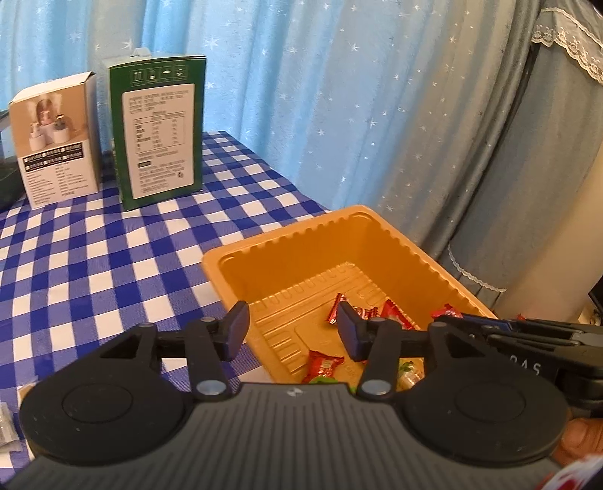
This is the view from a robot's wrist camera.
is the camera less than 40 centimetres away from the blue checked tablecloth at x=94, y=256
(yes/no)
Yes
is the camera less than 10 centimetres away from the orange tray at x=302, y=241
(yes/no)
No
is the camera less than 40 centimetres away from the green box at x=160, y=130
(yes/no)
Yes
is the camera less than 40 centimetres away from the red candy at x=322, y=366
(yes/no)
Yes
is the camera less than 200 centimetres away from pixel x=487, y=274
(yes/no)
Yes
is the camera less than 200 centimetres away from pixel x=481, y=232
(yes/no)
Yes
